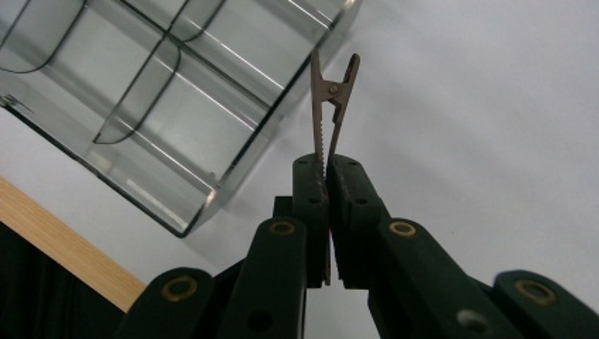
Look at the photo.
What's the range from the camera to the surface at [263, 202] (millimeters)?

Somewhere near 160 mm.

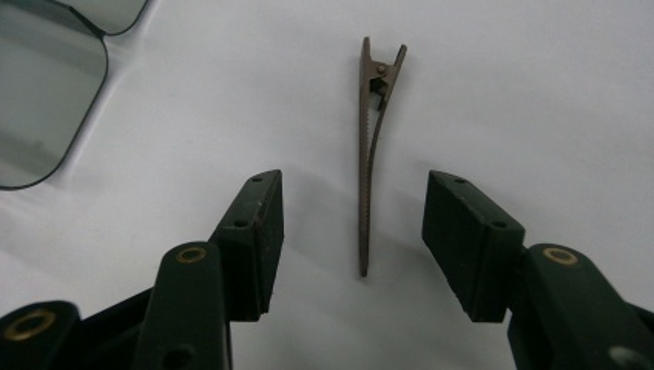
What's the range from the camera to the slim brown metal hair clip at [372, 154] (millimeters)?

Somewhere near 116 mm.

